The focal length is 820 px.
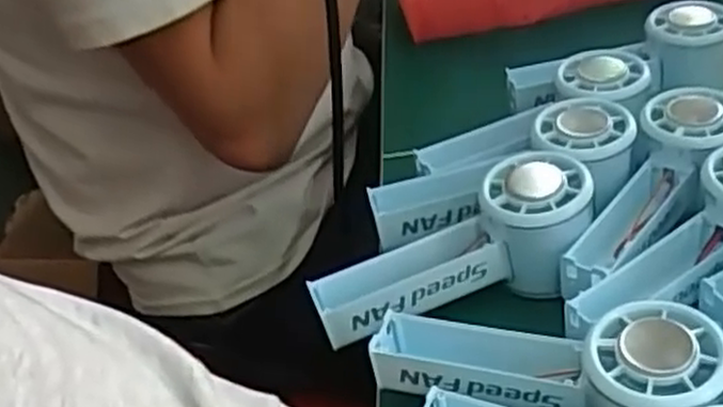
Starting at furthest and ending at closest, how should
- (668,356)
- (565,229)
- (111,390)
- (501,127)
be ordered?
1. (501,127)
2. (565,229)
3. (668,356)
4. (111,390)

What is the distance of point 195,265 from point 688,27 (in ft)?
1.35

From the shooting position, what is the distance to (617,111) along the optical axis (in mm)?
449

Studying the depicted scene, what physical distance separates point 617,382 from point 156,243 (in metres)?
0.45

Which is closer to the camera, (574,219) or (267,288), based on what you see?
(574,219)

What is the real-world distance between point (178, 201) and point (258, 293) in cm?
9.4

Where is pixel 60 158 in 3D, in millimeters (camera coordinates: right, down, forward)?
(-227, -33, 668)

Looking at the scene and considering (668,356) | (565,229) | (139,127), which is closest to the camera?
(668,356)

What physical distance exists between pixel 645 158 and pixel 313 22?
0.21 metres

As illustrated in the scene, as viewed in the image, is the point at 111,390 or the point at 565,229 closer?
the point at 111,390

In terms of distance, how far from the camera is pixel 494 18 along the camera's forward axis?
684 millimetres

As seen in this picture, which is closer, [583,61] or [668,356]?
[668,356]

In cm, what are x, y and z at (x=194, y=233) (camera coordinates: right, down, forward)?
(-12.8, 2.5, 66.9)

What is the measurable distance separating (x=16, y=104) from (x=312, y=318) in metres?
0.27

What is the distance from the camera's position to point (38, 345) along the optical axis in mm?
247

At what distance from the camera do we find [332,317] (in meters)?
0.40

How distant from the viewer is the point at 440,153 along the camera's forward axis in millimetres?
481

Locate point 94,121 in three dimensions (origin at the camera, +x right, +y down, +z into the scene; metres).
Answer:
(-0.194, -0.059, 0.643)

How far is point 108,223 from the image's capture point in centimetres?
67.1

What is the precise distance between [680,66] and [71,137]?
442 millimetres

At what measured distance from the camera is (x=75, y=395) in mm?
253

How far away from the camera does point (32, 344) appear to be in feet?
0.81

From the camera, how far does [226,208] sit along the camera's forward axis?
0.66 m
